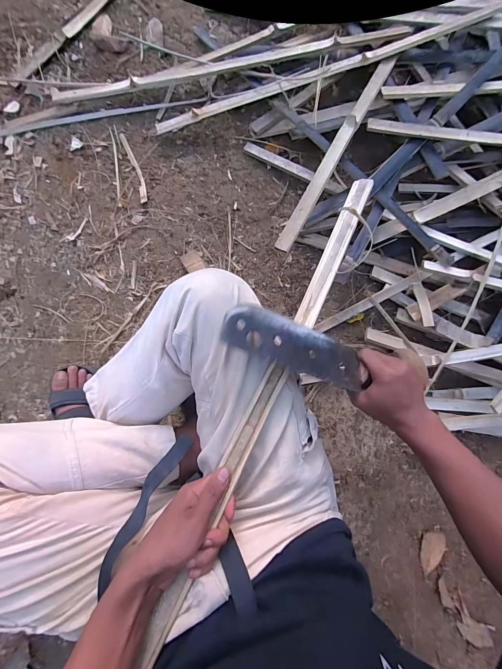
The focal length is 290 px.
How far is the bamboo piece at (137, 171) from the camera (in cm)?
72.7
